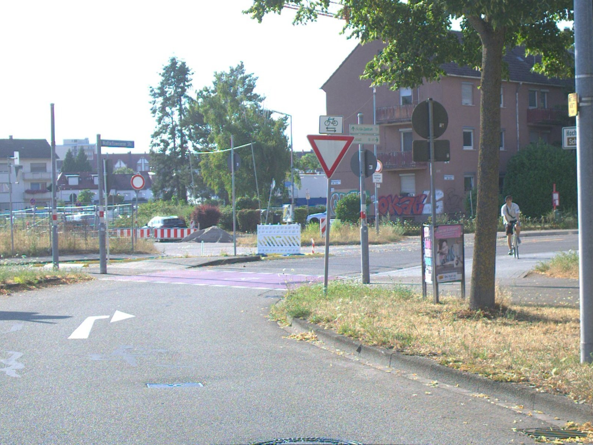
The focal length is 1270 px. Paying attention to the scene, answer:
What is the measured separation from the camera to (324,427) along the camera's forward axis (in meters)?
9.01

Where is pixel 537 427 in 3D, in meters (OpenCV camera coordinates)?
(1.69, 1.43, 8.89)

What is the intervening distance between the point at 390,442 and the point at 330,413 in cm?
122

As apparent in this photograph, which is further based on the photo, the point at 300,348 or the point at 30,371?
the point at 300,348

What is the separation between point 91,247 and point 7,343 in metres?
32.3

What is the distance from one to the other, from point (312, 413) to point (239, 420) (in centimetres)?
60

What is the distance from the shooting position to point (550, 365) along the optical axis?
10.5m

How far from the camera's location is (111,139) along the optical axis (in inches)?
1307

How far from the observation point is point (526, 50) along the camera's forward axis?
1855 centimetres

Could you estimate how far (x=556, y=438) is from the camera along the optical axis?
8.49 m

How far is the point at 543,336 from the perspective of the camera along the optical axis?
1428 cm

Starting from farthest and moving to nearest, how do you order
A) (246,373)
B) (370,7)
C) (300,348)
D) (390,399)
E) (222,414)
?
(370,7) → (300,348) → (246,373) → (390,399) → (222,414)

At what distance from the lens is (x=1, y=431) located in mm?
8999

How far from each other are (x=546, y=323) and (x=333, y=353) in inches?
131

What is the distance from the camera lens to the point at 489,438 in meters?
8.50

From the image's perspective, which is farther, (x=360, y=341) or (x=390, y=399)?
(x=360, y=341)

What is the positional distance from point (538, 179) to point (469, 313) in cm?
6092

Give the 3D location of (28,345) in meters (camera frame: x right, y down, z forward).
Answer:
(-3.18, 1.44, 15.11)

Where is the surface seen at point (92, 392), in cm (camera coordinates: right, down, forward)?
(-175, 145, 1091)

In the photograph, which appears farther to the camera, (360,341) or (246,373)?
(360,341)

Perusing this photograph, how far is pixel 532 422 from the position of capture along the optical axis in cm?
917

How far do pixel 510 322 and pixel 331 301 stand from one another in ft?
15.8

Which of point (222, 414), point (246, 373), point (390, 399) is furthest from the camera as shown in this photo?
point (246, 373)
